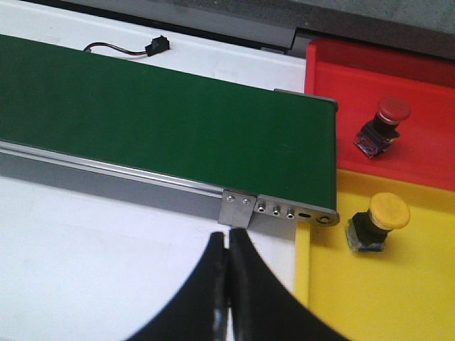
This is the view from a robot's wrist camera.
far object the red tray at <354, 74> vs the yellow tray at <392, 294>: the red tray
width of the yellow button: 3.6 cm
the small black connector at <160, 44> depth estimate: 54.2 cm
